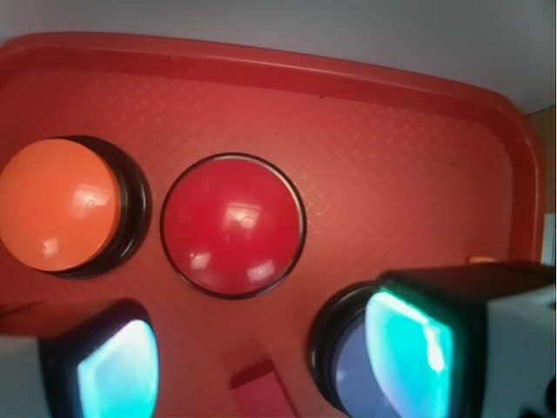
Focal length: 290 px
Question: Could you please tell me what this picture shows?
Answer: A tray seen from above holds several round domed buttons and a small block-like object, with two dark gripper fingers glowing bluish-green at the lower edge.

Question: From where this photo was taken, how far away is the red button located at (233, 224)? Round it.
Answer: Around 15cm.

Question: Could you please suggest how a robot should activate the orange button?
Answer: Press gently down on its dome.

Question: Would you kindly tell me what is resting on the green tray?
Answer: The tray is actually red, and it has round domed buttons on it.

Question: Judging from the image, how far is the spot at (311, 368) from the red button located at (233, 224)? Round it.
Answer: Close to 11cm.

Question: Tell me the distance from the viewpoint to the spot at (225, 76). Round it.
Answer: Approximately 18cm.

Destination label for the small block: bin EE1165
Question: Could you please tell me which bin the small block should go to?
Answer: Bin EE1165

